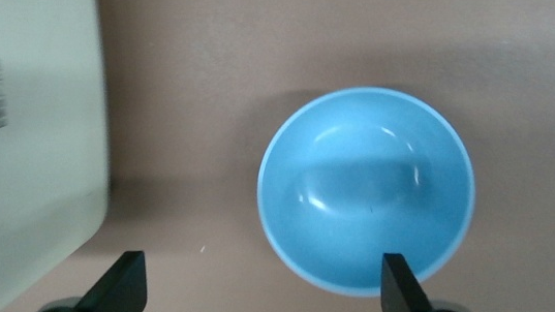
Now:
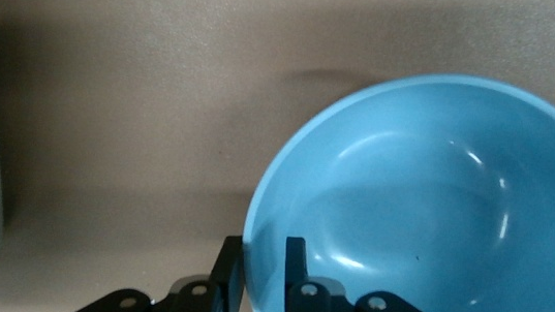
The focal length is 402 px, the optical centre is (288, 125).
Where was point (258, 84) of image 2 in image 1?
[269, 99]
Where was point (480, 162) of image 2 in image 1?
[408, 142]
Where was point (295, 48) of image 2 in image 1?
[291, 76]
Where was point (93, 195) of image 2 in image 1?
[164, 175]
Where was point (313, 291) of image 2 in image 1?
on the gripper
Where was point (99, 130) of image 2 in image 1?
[169, 132]
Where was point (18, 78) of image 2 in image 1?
[119, 101]
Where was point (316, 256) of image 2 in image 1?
[309, 208]
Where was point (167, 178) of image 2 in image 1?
[212, 162]
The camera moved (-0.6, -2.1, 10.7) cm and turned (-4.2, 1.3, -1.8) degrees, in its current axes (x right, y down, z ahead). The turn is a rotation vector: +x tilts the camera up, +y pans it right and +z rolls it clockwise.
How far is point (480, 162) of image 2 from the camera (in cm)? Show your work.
Match in image 1: (408, 142)
Lens distortion: small
With the camera's turn undone = (408, 142) rotated by (4.2, -1.3, 1.8) degrees = (398, 116)
Parallax in x = 398 − 480 = -82 px
Pixels from centre = 398 − 288 = 110 px
Depth = (focal length × move right − pixels from centre × move ahead) / parallax = (402 × (-0.6) − 110 × 10.7) / (-82) = (-241.2 − 1177) / (-82) = -1418.2 / (-82) = 17.3 cm
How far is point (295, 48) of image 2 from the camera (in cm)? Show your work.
Match in image 1: (291, 76)
Lens distortion: small
With the camera's turn undone = (291, 76) rotated by (4.2, -1.3, 1.8) degrees = (284, 46)
Parallax in x = 284 − 295 = -11 px
Pixels from centre = 284 − 288 = -4 px
Depth = (focal length × move right − pixels from centre × move ahead) / parallax = (402 × (-0.6) − (-4) × 10.7) / (-11) = (-241.2 − (-42.8)) / (-11) = -198.4 / (-11) = 18.0 cm
